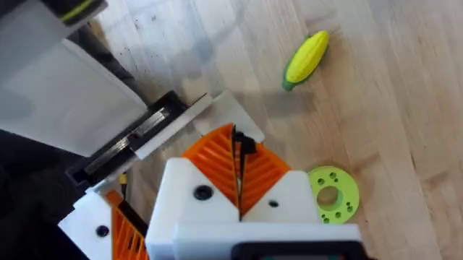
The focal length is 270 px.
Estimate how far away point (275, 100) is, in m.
0.385
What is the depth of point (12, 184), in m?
0.382
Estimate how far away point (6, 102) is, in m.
0.123
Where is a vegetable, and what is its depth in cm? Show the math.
Location: (305, 58)
Edge pixels: (284, 89), (326, 31)
Size in the image = √((326 - 284)² + (89 - 31)²) = 72 px
Physical size ≈ 9.4 cm
Depth = focal length · physical size / size in the image = 270 · 9.4 / 72 = 35.2 cm
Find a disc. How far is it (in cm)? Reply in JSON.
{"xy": [333, 194], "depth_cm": 39.8}
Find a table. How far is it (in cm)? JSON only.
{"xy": [405, 108], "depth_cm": 38.7}
